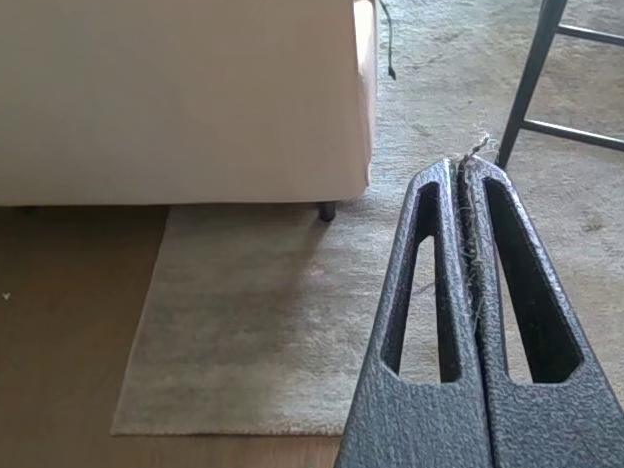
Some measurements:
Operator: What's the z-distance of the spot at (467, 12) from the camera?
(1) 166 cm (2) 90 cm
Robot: 1
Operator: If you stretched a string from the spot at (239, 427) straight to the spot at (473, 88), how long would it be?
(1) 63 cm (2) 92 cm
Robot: 2
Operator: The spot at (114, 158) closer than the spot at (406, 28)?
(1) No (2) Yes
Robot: 2
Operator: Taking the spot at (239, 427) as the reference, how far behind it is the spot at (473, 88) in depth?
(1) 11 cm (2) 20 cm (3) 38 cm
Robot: 3
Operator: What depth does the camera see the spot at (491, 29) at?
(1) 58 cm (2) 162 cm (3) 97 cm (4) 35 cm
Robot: 2
